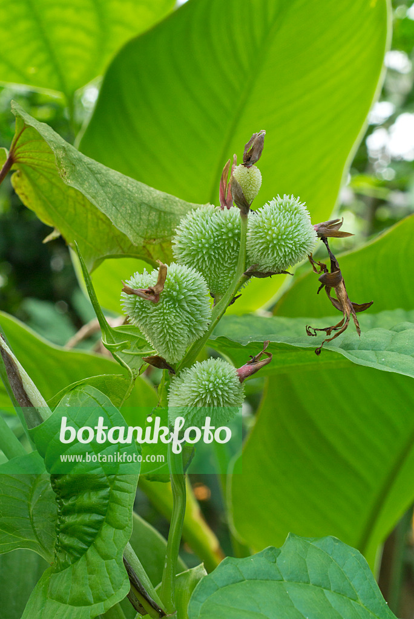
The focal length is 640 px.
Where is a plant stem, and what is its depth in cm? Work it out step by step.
Pixel: (174, 528)
Edge pixels: (168, 611), (170, 443)
Apparent size = sqrt((170 - 168)^2 + (611 - 443)^2) = 168 px
Real size: about 5.5 cm
Depth = focal length * real size / apparent size = 640 * 5.5 / 168 = 21.0 cm
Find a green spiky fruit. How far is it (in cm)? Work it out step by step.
Pixel: (170, 311)
Edge pixels: (168, 267), (173, 362)
Apparent size = sqrt((173 - 168)^2 + (362 - 267)^2) = 95 px
Real size: about 3.0 cm
Depth = focal length * real size / apparent size = 640 * 3.0 / 95 = 20.2 cm
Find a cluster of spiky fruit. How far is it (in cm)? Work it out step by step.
Pixel: (213, 275)
Edge pixels: (169, 418), (256, 158)
Apparent size = sqrt((256 - 169)^2 + (418 - 158)^2) = 274 px
Real size: about 8.6 cm
Depth = focal length * real size / apparent size = 640 * 8.6 / 274 = 20.1 cm
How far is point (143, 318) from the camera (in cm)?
20.1
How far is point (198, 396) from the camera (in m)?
0.194
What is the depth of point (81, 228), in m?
0.281
